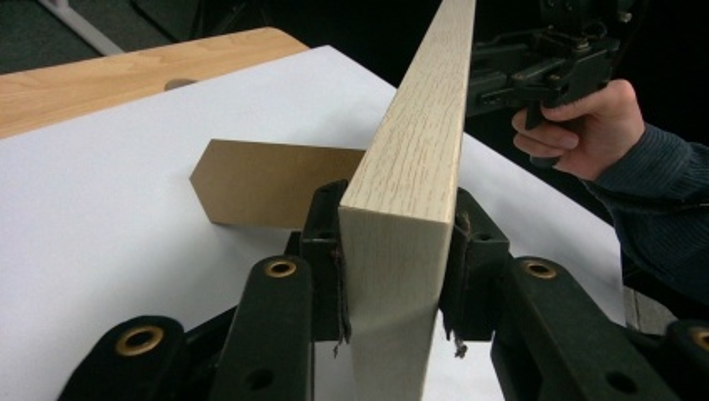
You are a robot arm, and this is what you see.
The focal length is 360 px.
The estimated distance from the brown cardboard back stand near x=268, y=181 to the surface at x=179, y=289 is 9 cm.
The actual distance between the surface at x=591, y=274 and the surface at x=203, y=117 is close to 44 cm.
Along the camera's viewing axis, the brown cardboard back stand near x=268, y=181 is 25 cm out.
